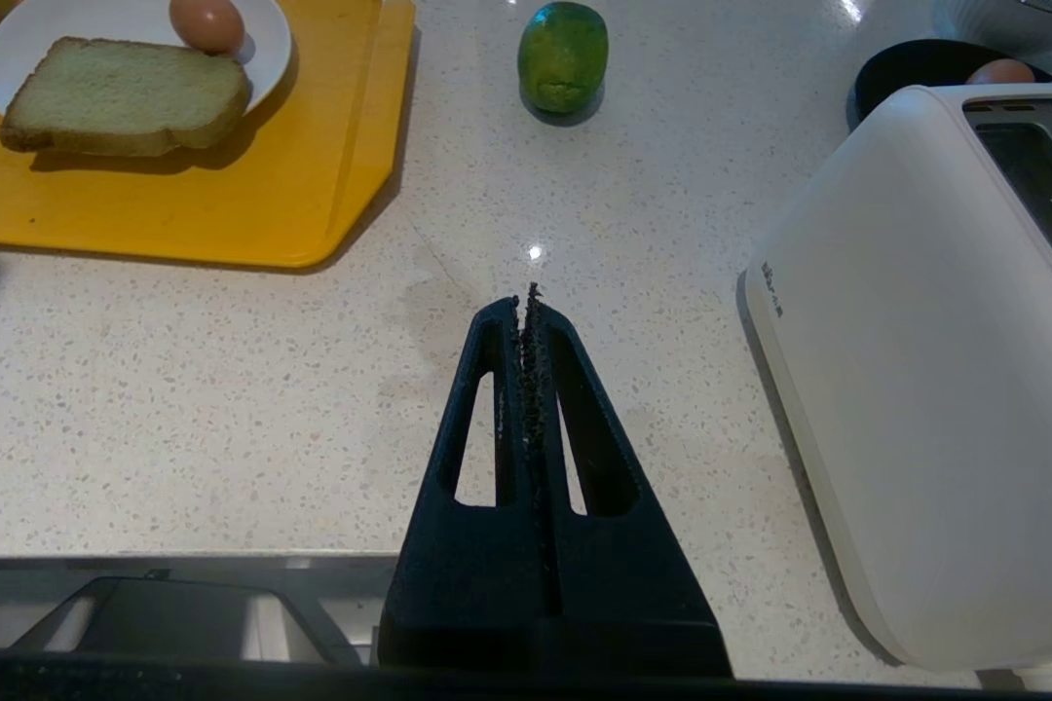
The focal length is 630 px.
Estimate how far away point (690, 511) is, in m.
0.33
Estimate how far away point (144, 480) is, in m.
0.32
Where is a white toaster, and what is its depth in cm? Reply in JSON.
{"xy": [933, 371], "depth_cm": 24.4}
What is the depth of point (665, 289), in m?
0.39
